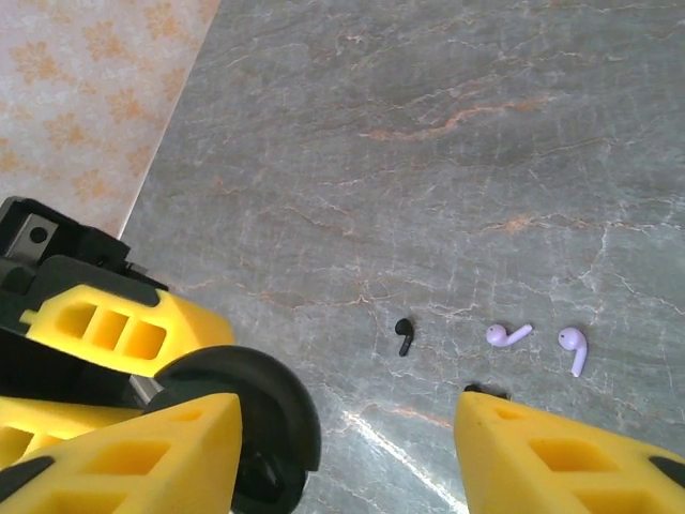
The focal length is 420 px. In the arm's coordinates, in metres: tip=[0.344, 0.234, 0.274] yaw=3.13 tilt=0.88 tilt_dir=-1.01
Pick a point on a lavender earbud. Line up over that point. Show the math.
Lavender earbud: pixel (572, 339)
Where the gripper would land: (543, 375)
Gap right in the image ~ 0.022 m
Gap up in the image ~ 0.024 m
Image right, in the arm's axes = (cos(yaw), sin(yaw)) = (cos(3.13), sin(3.13)) = (-1.000, 0.012)
Image up, in the arm's axes = (-sin(yaw), cos(yaw)) = (-0.012, -1.000)
Move = gap right * image right + gap up * image up = 0.022 * (-1.000, 0.012) + 0.024 * (-0.012, -1.000) = (-0.022, -0.024) m
Goal = tip + move = (0.344, 0.234) + (-0.022, -0.024) = (0.322, 0.210) m
Distance to move = sqrt((-0.022)**2 + (-0.024)**2) = 0.033 m
Lined up before moving (within 0.02 m)? 0.033 >= 0.02, so no
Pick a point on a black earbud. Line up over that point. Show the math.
Black earbud: pixel (402, 329)
Where the gripper would land: (543, 375)
Gap right in the image ~ -0.105 m
Gap up in the image ~ 0.038 m
Image right, in the arm's axes = (cos(yaw), sin(yaw)) = (cos(3.13), sin(3.13)) = (-1.000, 0.012)
Image up, in the arm's axes = (-sin(yaw), cos(yaw)) = (-0.012, -1.000)
Move = gap right * image right + gap up * image up = -0.105 * (-1.000, 0.012) + 0.038 * (-0.012, -1.000) = (0.105, -0.039) m
Goal = tip + move = (0.344, 0.234) + (0.105, -0.039) = (0.449, 0.195) m
Distance to move = sqrt(0.105**2 + (-0.039)**2) = 0.112 m
Lined up before moving (within 0.02 m)? 0.112 >= 0.02, so no
